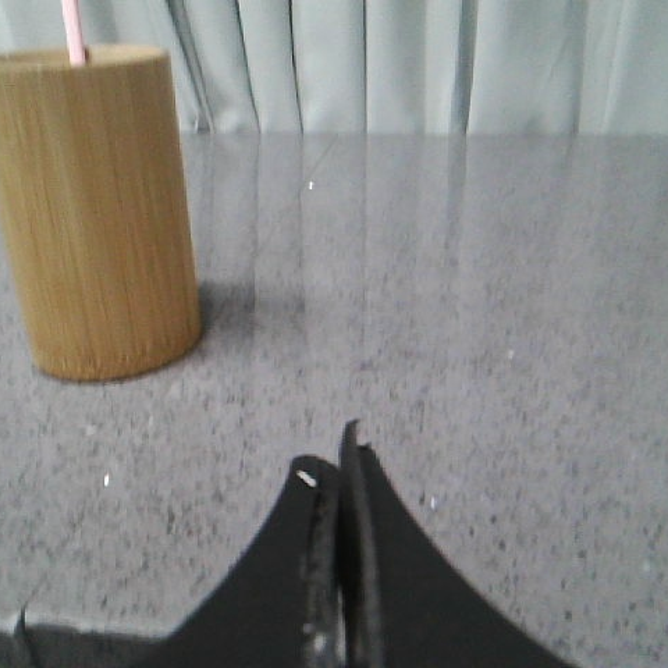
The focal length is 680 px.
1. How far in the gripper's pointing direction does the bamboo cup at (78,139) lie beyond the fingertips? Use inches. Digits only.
6.6
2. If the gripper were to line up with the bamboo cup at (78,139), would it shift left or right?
left
